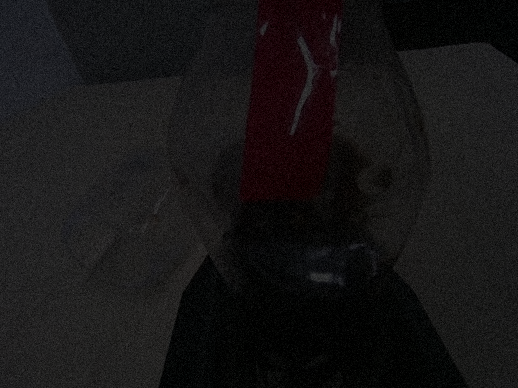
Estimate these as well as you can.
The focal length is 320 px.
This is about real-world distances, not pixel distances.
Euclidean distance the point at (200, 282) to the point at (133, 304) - 16.9 centimeters
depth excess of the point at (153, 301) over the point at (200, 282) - 14.3 centimeters
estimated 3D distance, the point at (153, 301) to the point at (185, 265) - 3.3 centimeters
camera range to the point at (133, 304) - 21.2 centimeters
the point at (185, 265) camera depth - 23.1 centimeters
